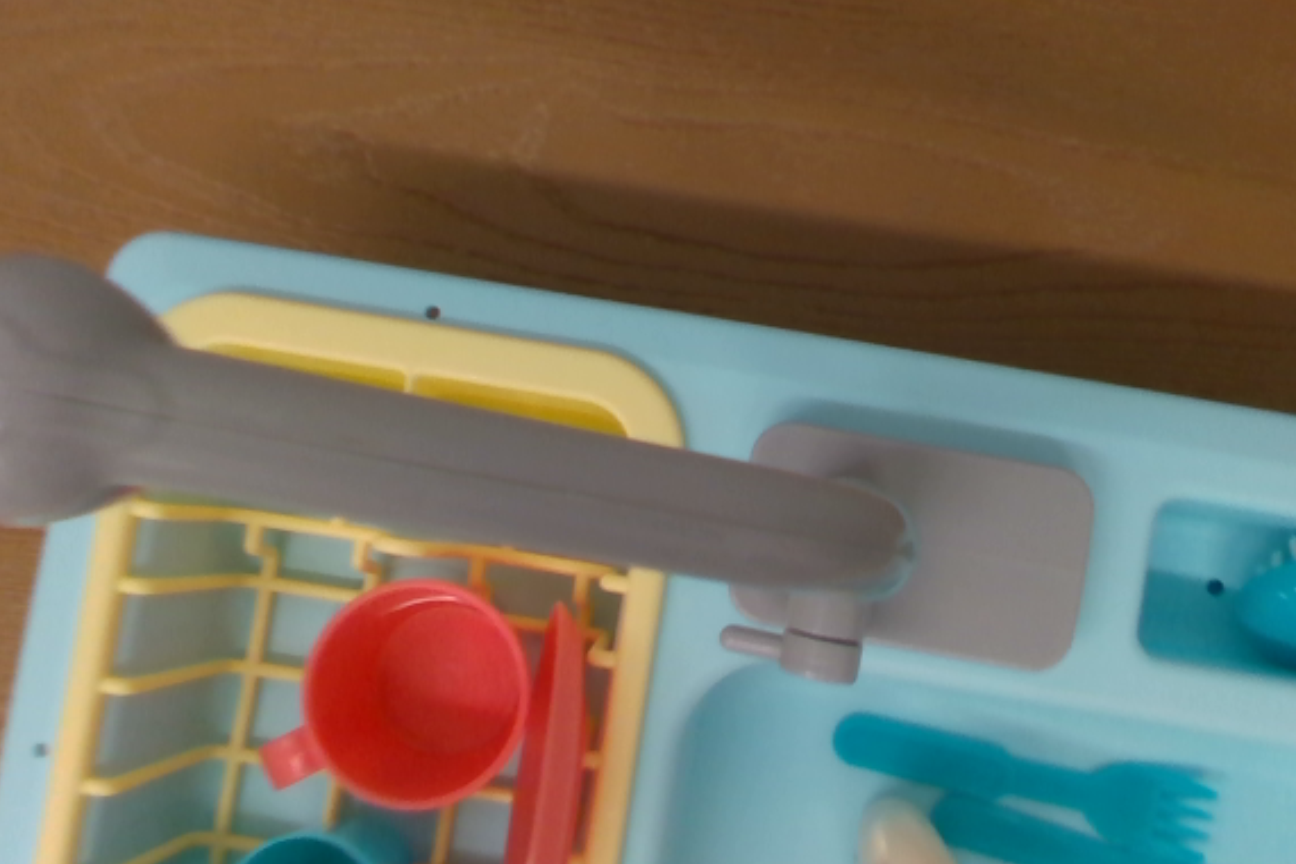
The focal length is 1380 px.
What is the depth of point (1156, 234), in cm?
45.3
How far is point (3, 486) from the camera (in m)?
0.163
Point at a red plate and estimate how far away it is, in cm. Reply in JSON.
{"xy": [550, 776], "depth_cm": 31.2}
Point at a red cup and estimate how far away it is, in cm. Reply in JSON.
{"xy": [414, 697], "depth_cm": 40.1}
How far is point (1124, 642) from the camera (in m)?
0.345
